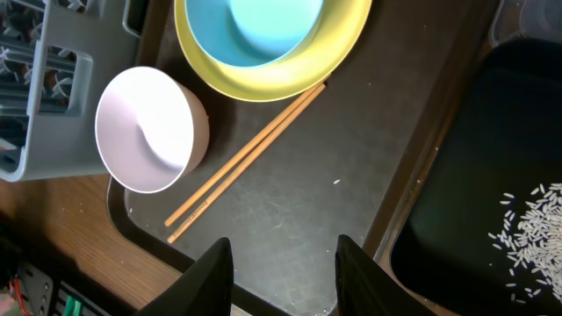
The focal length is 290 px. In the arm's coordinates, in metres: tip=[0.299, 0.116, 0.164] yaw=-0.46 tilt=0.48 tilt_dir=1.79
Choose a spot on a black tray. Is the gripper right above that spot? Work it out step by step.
Black tray: pixel (500, 150)
Spot straight below the gripper: (339, 185)
Error right in the image: about 0.122 m
Error up in the image: about 0.034 m
Image right, in the arm's axes = (cos(yaw), sin(yaw)) = (cos(-0.46), sin(-0.46)) = (0.896, -0.444)
Image up, in the arm's axes = (-sin(yaw), cos(yaw)) = (0.444, 0.896)
Move = error right * image right + error up * image up = 0.122 * (0.896, -0.444) + 0.034 * (0.444, 0.896) = (0.124, -0.024) m
Target = tip + move = (0.299, 0.116) + (0.124, -0.024) = (0.423, 0.092) m
Distance to move = sqrt(0.124^2 + (-0.024)^2) = 0.126 m
Lined up (within 0.02 m)? 0.126 >= 0.02, so no
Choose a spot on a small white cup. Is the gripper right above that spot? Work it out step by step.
Small white cup: pixel (151, 115)
Spot straight below the gripper: (339, 185)
Error right in the image: about -0.200 m
Error up in the image: about 0.067 m
Image right, in the arm's axes = (cos(yaw), sin(yaw)) = (cos(-0.46), sin(-0.46)) = (0.896, -0.444)
Image up, in the arm's axes = (-sin(yaw), cos(yaw)) = (0.444, 0.896)
Move = error right * image right + error up * image up = -0.200 * (0.896, -0.444) + 0.067 * (0.444, 0.896) = (-0.149, 0.149) m
Target = tip + move = (0.299, 0.116) + (-0.149, 0.149) = (0.150, 0.265) m
Distance to move = sqrt((-0.149)^2 + 0.149^2) = 0.211 m
Lined up (within 0.02 m)? 0.211 >= 0.02, so no
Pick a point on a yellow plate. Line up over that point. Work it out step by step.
Yellow plate: pixel (272, 82)
Spot straight below the gripper: (339, 185)
Error right in the image: about -0.062 m
Error up in the image: about 0.094 m
Image right, in the arm's axes = (cos(yaw), sin(yaw)) = (cos(-0.46), sin(-0.46)) = (0.896, -0.444)
Image up, in the arm's axes = (-sin(yaw), cos(yaw)) = (0.444, 0.896)
Move = error right * image right + error up * image up = -0.062 * (0.896, -0.444) + 0.094 * (0.444, 0.896) = (-0.014, 0.112) m
Target = tip + move = (0.299, 0.116) + (-0.014, 0.112) = (0.285, 0.228) m
Distance to move = sqrt((-0.014)^2 + 0.112^2) = 0.113 m
Lined up before the move (within 0.02 m)? 0.113 >= 0.02, so no
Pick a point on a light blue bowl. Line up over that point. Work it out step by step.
Light blue bowl: pixel (248, 32)
Spot straight below the gripper: (339, 185)
Error right in the image: about -0.086 m
Error up in the image: about 0.144 m
Image right, in the arm's axes = (cos(yaw), sin(yaw)) = (cos(-0.46), sin(-0.46)) = (0.896, -0.444)
Image up, in the arm's axes = (-sin(yaw), cos(yaw)) = (0.444, 0.896)
Move = error right * image right + error up * image up = -0.086 * (0.896, -0.444) + 0.144 * (0.444, 0.896) = (-0.013, 0.167) m
Target = tip + move = (0.299, 0.116) + (-0.013, 0.167) = (0.286, 0.283) m
Distance to move = sqrt((-0.013)^2 + 0.167^2) = 0.168 m
Lined up before the move (within 0.02 m)? 0.168 >= 0.02, so no
